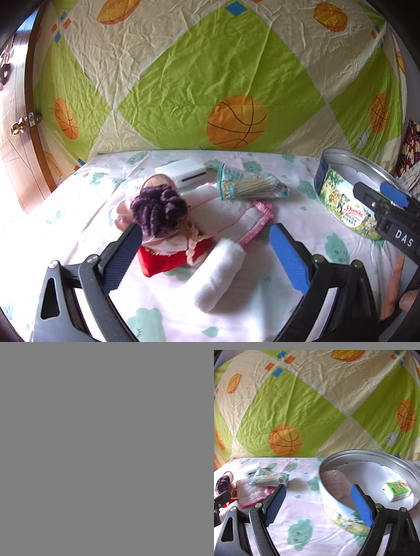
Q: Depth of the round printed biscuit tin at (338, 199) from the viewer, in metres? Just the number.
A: 0.197
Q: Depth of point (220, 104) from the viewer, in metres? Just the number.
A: 0.330
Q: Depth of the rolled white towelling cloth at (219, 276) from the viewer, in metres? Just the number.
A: 0.123
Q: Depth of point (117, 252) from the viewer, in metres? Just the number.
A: 0.073
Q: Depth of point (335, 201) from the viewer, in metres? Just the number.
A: 0.205
